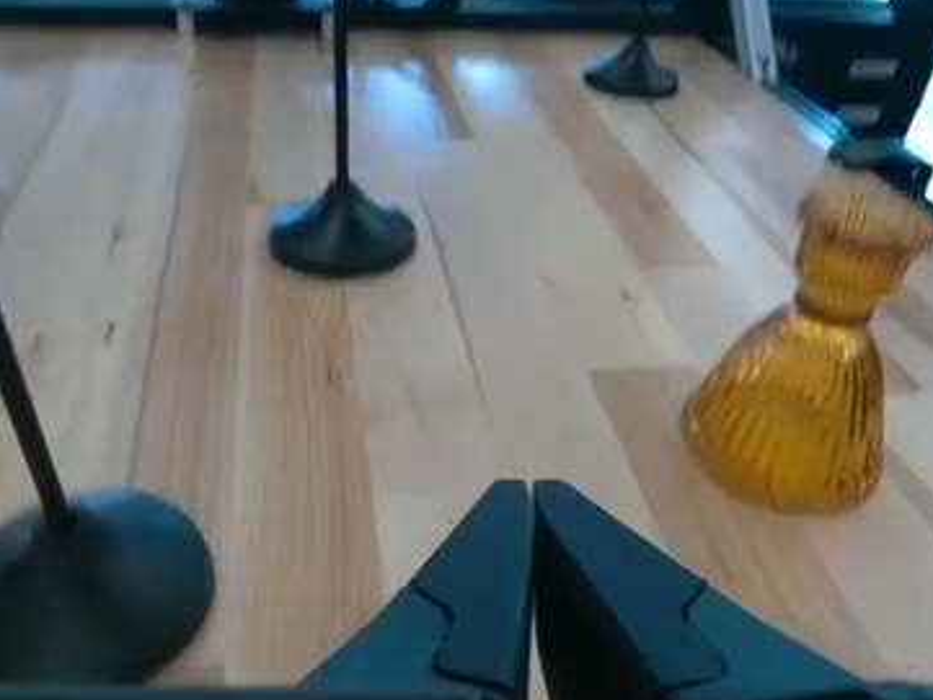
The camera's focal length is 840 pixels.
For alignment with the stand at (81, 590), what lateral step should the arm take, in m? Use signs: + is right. -0.109
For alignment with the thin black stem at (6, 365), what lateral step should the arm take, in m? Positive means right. -0.111
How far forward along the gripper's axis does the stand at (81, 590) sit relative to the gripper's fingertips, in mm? 90
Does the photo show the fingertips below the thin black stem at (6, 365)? yes
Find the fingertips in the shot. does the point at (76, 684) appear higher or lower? lower
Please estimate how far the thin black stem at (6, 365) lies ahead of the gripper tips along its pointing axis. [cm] 7.8
